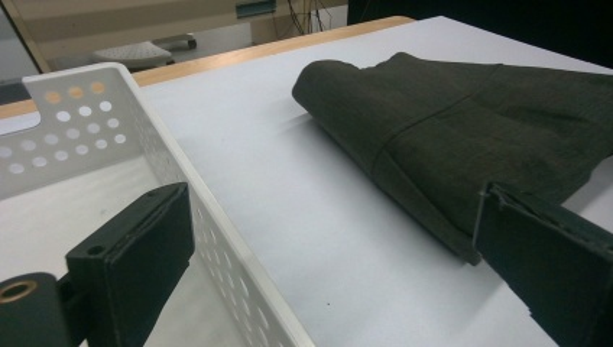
How far does the camera sit from pixel (x=266, y=327) (cm)?

It's 11.9 centimeters away.

camera distance: pixel (x=184, y=41) less than the garment at (x=464, y=122)? Reply YES or NO.

NO

what is distance of pixel (x=602, y=185) to the camera
[cm]

Somewhere near 27.6 centimeters.

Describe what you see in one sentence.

A dark, folded piece of fabric lies on a white-topped table beside a light-coloured plastic basket with holes in its sides, with my dark gripper fingers in the foreground.

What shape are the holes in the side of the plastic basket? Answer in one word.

Round

